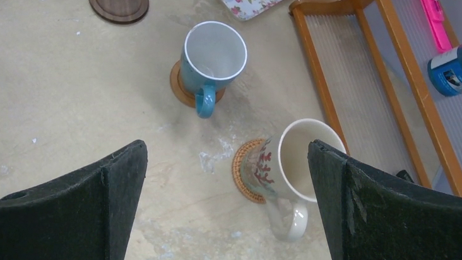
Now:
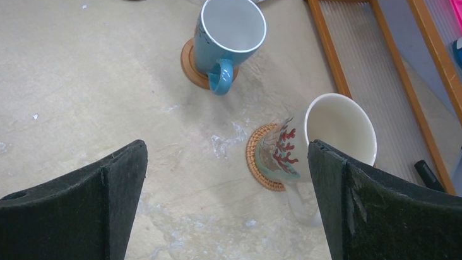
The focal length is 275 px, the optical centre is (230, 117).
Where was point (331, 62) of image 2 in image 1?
[315, 76]
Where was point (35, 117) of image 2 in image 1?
[33, 140]
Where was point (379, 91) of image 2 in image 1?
[364, 102]
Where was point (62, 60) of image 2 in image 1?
[58, 86]
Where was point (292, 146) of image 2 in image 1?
[269, 168]
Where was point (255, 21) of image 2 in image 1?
[237, 49]
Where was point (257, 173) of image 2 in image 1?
[243, 187]
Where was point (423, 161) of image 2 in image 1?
[404, 171]
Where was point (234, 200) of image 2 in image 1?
[220, 213]
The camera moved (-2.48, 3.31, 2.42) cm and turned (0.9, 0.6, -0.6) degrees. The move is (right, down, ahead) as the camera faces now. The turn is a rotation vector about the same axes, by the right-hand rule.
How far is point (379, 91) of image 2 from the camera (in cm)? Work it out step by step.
Match in image 1: (364, 102)
Lens distortion: small
With the camera's turn undone = (364, 102) rotated by (-0.9, -0.6, 0.6) degrees = (360, 108)
Shift in x = 360 - 379 = -19 px
Pixels from centre = 360 - 230 = 130 px
Depth = (focal length · move right - pixels from centre · move ahead) / shift = (275 · (-2.48) - 130 · 2.42) / (-19) = (-682 - 314.6) / (-19) = -996.6 / (-19) = 52.5 cm
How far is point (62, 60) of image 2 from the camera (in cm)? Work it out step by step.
Match in image 1: (58, 86)
Lens distortion: small
With the camera's turn undone = (58, 86) rotated by (-0.9, -0.6, 0.6) degrees = (55, 88)
Shift in y = 88 - 60 = 28 px
Pixels from centre = 88 - 117 = -29 px
Depth = (focal length · move down - pixels from centre · move ahead) / shift = (275 · 3.31 - (-29) · 2.42) / 28 = (910.25 - (-70.18)) / 28 = 980.43 / 28 = 35.0 cm
